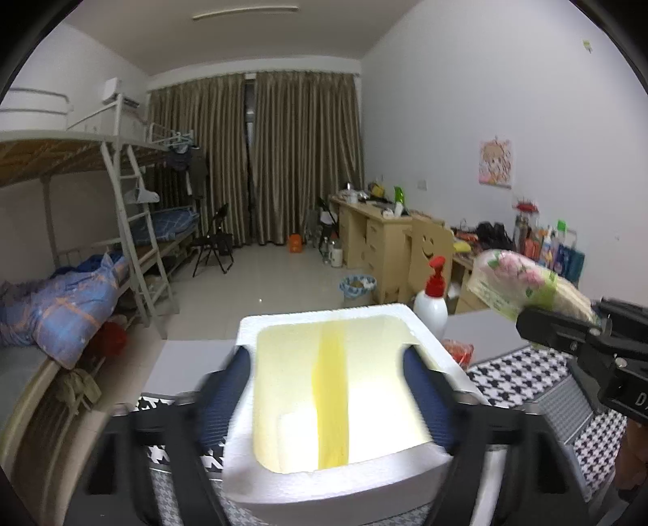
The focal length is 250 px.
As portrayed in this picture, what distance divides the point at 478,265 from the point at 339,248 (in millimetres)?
2813

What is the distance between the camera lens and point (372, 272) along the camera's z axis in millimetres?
2116

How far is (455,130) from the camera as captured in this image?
1479 mm

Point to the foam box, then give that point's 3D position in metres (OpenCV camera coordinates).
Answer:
[324, 319], at (-0.001, 0.036, 0.239)

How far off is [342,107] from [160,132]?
280.7 centimetres

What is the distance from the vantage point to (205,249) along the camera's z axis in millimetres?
3215

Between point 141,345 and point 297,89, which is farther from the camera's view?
point 297,89

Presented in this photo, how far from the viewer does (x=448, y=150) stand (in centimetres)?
162.5

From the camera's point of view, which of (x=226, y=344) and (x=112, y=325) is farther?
(x=112, y=325)

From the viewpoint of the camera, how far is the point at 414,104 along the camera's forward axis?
189.8 cm

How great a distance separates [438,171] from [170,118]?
147.65 inches

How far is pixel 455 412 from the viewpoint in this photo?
0.062 meters

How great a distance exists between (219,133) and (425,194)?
293.4 centimetres

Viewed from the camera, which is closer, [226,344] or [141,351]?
[226,344]

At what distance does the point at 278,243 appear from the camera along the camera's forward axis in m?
3.734

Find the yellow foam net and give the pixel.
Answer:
[332,388]

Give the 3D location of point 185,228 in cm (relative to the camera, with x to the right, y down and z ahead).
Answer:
(-181.0, -69.5, 280.2)

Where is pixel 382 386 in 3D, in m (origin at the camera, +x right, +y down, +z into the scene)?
(0.067, 0.123, 0.270)

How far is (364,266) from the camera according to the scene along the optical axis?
7.672ft
